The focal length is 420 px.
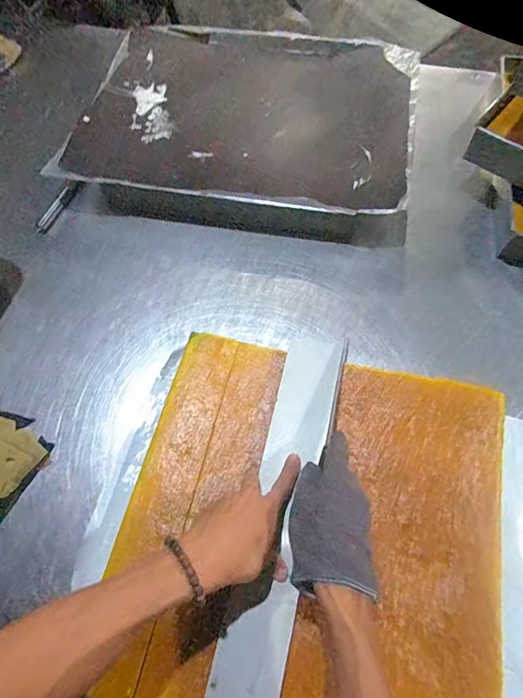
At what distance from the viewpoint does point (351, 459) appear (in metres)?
0.514

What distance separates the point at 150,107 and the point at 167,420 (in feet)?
1.895

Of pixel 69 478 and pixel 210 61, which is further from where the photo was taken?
pixel 210 61

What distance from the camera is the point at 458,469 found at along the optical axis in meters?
0.505

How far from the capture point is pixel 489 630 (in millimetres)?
438

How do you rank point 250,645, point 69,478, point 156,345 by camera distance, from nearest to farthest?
point 250,645
point 69,478
point 156,345

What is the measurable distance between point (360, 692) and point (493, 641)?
0.208m

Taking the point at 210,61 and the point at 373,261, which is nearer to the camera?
the point at 373,261

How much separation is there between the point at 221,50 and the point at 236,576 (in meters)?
0.908

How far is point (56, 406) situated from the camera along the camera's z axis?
0.589m

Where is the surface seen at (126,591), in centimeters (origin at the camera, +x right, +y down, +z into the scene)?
(-10.6, 19.1, 33.0)

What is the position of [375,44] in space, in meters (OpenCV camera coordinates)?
(0.222, -0.592, 0.817)

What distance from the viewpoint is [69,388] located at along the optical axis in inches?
23.69

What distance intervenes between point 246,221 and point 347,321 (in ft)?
0.820

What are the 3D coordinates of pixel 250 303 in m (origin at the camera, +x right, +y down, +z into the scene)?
(-0.017, -0.071, 0.663)

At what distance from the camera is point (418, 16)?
7.006 feet

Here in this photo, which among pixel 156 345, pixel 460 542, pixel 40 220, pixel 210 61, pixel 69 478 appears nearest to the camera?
pixel 460 542

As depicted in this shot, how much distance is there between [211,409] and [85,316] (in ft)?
0.868

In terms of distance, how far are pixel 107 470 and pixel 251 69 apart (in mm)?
770

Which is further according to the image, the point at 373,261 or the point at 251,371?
the point at 373,261

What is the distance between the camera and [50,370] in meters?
0.614

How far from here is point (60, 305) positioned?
65.3 cm

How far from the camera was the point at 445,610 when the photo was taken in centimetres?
44.6
